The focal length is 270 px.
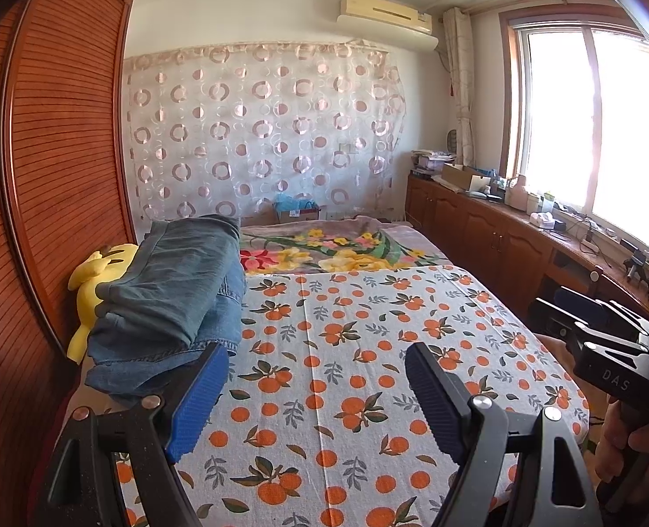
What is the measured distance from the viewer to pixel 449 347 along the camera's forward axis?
1.219 ft

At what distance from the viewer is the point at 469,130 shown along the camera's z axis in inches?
76.12

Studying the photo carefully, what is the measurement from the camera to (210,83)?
1.58m

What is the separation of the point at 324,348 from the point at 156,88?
221.3cm

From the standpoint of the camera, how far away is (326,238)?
1402mm

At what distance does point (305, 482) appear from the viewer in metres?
0.19

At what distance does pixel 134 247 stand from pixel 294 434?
87.6cm

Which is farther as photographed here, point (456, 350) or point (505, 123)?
point (505, 123)

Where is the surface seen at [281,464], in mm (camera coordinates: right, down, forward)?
(-41, 193, 207)

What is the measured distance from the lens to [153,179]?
1.76m

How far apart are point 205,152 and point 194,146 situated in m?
0.10

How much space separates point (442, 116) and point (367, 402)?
8.824 ft

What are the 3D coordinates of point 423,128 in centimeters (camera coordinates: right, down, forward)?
(91.3, -125.9, 218.0)

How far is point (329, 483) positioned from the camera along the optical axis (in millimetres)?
192

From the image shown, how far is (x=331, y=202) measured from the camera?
2.25m

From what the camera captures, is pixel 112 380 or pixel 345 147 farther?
pixel 345 147

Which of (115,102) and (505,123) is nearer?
(115,102)

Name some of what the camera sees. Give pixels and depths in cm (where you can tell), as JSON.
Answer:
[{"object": "slatted wooden wardrobe", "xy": [58, 203]}, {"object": "orange-print sheet", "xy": [345, 335], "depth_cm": 39.4}, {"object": "yellow plush toy", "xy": [98, 276]}]
